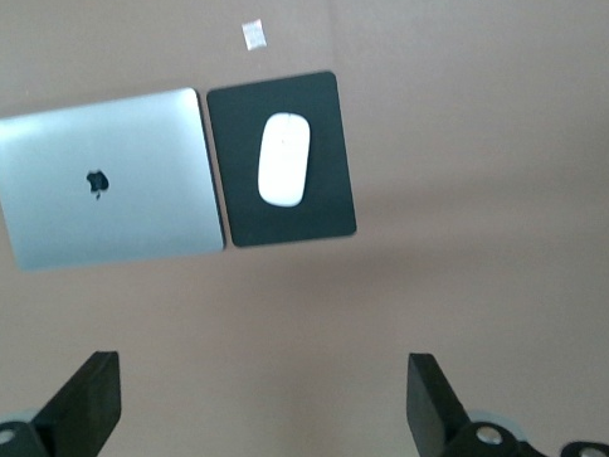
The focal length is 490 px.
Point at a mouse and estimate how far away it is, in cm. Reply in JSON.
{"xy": [287, 136], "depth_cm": 59.7}
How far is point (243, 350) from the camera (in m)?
0.667
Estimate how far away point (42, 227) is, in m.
0.665
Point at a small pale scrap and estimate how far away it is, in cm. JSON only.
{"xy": [254, 33], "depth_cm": 58.3}
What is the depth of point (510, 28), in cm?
54.6
